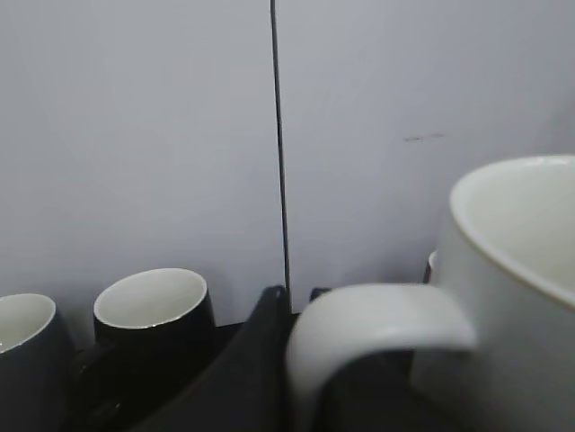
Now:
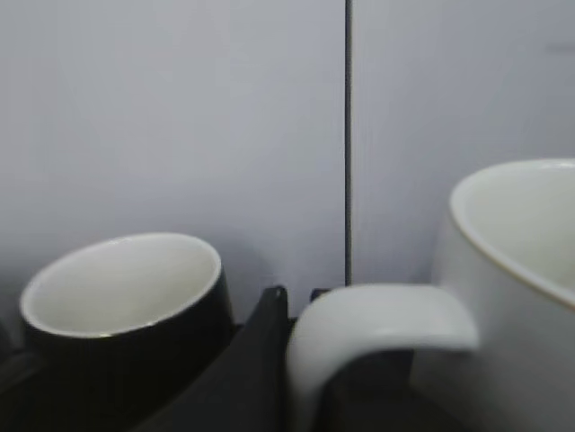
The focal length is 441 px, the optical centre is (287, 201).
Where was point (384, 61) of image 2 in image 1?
[302, 116]
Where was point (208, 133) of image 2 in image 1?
[179, 174]
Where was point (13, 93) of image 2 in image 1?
[28, 155]
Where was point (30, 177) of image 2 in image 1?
[44, 216]
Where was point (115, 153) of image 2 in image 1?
[109, 193]
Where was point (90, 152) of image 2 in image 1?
[90, 194]
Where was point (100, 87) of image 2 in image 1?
[95, 147]
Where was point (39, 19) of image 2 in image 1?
[47, 101]
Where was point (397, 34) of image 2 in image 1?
[310, 97]
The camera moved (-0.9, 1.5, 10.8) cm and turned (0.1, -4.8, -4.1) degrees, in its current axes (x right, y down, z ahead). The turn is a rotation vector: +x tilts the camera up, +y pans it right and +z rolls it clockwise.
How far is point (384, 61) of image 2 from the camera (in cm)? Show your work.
In image 1: (302, 116)
Lens distortion: small
Corrected for the turn = (302, 116) rotated by (-0.1, 4.8, 4.1) degrees = (345, 119)
Disparity in y = 119 − 61 = 58 px
Pixels from centre = 119 − 201 = -82 px
Depth = (focal length × move down − pixels from centre × move ahead) / disparity = (441 × 1.5 − (-82) × 10.8) / 58 = (661.5 − (-885.6)) / 58 = 1547.1 / 58 = 26.7 cm
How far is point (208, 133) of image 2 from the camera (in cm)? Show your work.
In image 1: (179, 174)
Lens distortion: small
Corrected for the turn = (179, 174) rotated by (-0.1, 4.8, 4.1) degrees = (220, 169)
Disparity in y = 169 − 133 = 36 px
Pixels from centre = 169 − 201 = -32 px
Depth = (focal length × move down − pixels from centre × move ahead) / disparity = (441 × 1.5 − (-32) × 10.8) / 36 = (661.5 − (-345.6)) / 36 = 1007.1 / 36 = 28.0 cm
